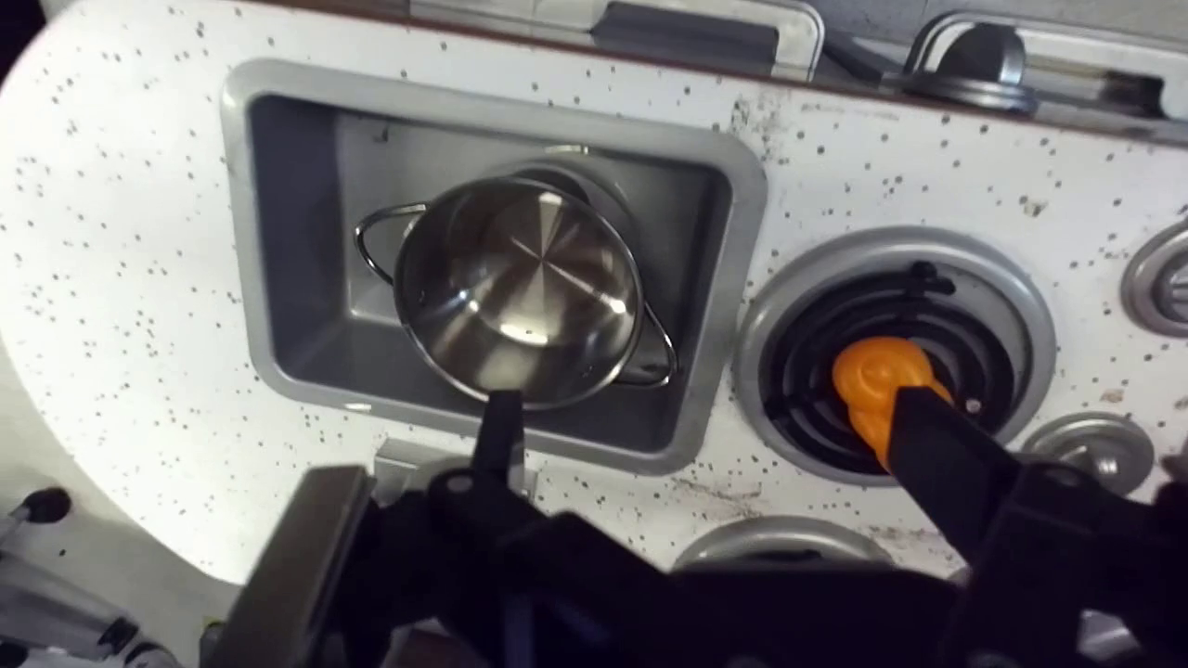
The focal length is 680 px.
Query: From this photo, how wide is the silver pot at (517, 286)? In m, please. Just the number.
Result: 0.128
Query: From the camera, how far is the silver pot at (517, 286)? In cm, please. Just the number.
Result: 39.3
